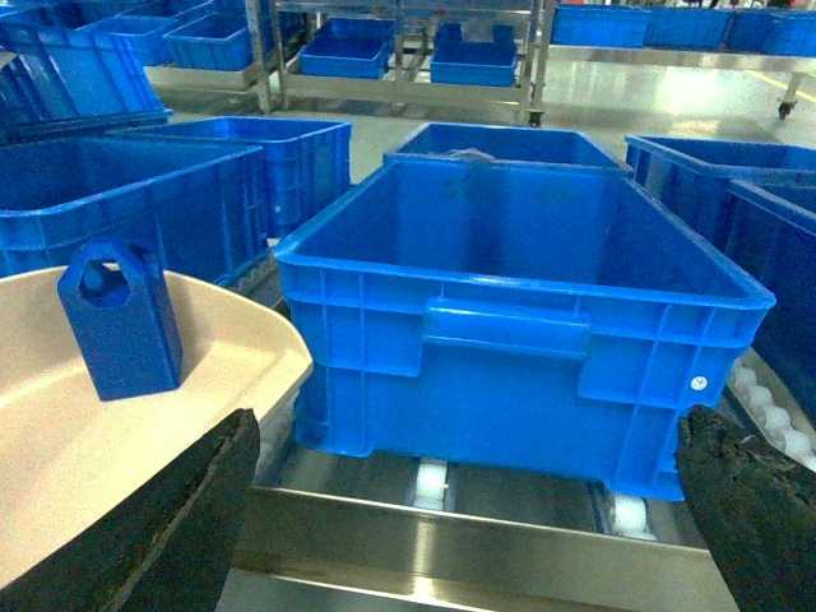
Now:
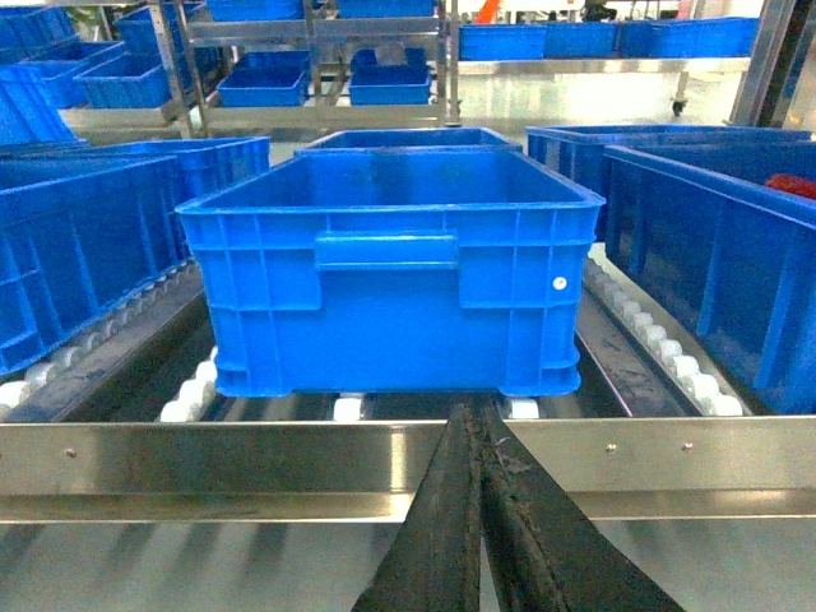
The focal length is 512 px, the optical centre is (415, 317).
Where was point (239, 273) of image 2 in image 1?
[333, 328]
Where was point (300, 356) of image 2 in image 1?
[387, 418]
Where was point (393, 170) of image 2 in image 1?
[488, 184]
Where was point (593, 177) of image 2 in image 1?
[709, 213]
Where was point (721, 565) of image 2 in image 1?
out of view
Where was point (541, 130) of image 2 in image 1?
[645, 143]
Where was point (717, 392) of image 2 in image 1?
out of view
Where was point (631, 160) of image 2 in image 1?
[768, 206]
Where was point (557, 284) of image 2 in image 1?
[696, 384]
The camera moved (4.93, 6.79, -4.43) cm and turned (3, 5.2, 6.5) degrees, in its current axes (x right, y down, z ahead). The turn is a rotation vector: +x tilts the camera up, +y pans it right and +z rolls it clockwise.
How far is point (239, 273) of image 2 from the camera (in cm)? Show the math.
Match in image 1: (333, 328)
Lens distortion: small
With the camera's turn undone = (333, 328) rotated by (-3, -5.2, -6.5) degrees = (288, 367)
Shift in y = 367 − 273 = 94 px
Pixels from centre = 367 − 317 = 50 px
Depth = (focal length × move down − pixels from centre × move ahead) ÷ shift = (512 × 6.79 − 50 × (-4.43)) ÷ 94 = (3476.48 − (-221.5)) ÷ 94 = 3697.98 ÷ 94 = 39.3 cm
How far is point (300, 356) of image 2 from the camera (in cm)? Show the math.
Match in image 1: (387, 418)
Lens distortion: small
With the camera's turn undone = (387, 418) rotated by (-3, -5.2, -6.5) degrees = (353, 452)
Shift in y = 452 − 356 = 96 px
Pixels from centre = 452 − 317 = 135 px
Depth = (focal length × move down − pixels from centre × move ahead) ÷ shift = (512 × 6.79 − 135 × (-4.43)) ÷ 96 = (3476.48 − (-598.05)) ÷ 96 = 4074.53 ÷ 96 = 42.4 cm
